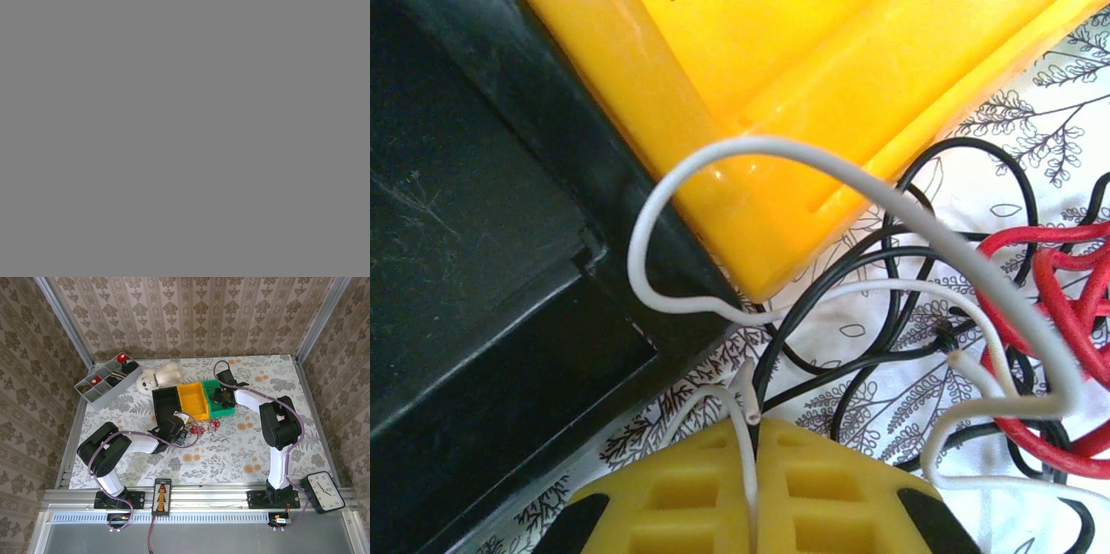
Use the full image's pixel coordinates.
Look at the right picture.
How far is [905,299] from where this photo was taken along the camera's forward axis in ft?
0.332

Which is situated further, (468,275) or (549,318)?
(468,275)

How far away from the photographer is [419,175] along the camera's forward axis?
11.9 cm

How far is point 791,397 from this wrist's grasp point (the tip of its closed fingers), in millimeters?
12

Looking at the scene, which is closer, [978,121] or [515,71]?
[515,71]

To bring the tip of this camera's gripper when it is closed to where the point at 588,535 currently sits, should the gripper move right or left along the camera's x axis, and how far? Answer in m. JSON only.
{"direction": "left", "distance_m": 0.021}

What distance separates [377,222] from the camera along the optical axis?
0.116m

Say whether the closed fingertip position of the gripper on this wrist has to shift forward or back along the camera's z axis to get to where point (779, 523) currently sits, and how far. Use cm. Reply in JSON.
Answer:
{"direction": "back", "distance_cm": 3.7}

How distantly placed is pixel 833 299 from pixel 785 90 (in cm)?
5.1

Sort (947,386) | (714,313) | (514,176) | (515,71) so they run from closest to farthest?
1. (515,71)
2. (714,313)
3. (947,386)
4. (514,176)

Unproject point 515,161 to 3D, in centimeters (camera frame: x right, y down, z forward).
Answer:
(-6.0, -3.1, 11.8)

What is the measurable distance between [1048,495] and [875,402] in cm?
3.7

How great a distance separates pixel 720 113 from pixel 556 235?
5.2 centimetres

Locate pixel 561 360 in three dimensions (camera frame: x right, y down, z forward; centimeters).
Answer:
(-2.6, 1.2, 6.5)

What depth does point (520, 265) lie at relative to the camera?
109 millimetres

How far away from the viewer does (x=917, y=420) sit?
9.4cm

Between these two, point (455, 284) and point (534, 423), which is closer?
point (534, 423)

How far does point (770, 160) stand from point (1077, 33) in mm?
113

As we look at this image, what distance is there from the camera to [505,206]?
11.4cm

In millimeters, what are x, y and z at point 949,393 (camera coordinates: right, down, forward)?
(44, 25, 96)

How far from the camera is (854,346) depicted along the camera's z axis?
0.329ft

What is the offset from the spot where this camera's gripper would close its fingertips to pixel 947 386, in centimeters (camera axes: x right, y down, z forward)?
(4.2, -1.1, 0.2)

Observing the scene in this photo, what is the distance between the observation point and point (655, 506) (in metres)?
0.066

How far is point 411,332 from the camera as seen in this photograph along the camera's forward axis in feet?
0.347

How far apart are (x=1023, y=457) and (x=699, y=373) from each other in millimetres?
68

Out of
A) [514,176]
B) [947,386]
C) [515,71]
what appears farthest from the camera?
[514,176]

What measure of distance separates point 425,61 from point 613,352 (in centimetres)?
12.2
